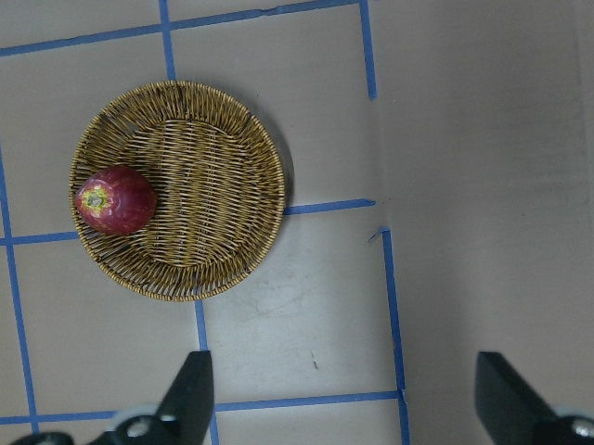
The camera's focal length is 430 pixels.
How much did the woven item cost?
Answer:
Can't tell from the photo.
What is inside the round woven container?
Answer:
A round red object that looks like a fruit or vegetable is in it.
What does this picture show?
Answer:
A shallow round wicker basket holding a red, fruit-like object sits on a pale surface marked with a grid of blue lines, with dark gripper fingers at the bottom edge.
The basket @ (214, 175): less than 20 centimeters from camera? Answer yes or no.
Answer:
no
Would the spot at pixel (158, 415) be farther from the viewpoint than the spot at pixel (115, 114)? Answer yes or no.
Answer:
no
